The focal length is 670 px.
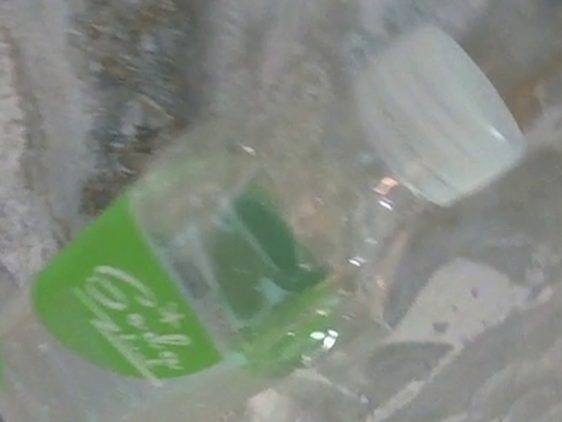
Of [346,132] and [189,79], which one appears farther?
[189,79]

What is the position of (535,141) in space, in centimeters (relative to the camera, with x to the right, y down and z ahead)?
(5.6, -1.5, 15.6)

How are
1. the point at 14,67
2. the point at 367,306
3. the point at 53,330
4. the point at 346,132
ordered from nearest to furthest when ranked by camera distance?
1. the point at 346,132
2. the point at 53,330
3. the point at 367,306
4. the point at 14,67

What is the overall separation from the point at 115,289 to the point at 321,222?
0.05 m

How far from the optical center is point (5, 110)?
0.715 ft

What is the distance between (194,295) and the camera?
13.5 centimetres

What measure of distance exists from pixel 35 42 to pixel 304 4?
0.296 feet

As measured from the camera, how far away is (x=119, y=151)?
203mm

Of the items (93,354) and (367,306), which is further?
(367,306)

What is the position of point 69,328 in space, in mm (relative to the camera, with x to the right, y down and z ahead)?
(-49, 27, 150)

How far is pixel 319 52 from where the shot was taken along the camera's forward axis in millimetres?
171

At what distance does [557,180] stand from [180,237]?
3.37 inches

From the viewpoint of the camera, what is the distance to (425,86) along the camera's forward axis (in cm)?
12.2

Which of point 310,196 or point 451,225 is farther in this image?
point 451,225

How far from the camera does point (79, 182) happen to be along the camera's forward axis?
21.2 cm

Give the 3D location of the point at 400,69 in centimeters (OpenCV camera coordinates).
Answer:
(2.1, -2.5, 12.4)

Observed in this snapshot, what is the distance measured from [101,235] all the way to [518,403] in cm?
11.2

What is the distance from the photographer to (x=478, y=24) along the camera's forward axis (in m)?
0.15

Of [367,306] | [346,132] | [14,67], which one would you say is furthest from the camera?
[14,67]

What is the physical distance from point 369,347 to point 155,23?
108mm

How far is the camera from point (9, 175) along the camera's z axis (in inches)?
8.85

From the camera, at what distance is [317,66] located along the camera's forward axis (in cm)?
17.2

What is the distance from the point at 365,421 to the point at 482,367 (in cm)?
3.8
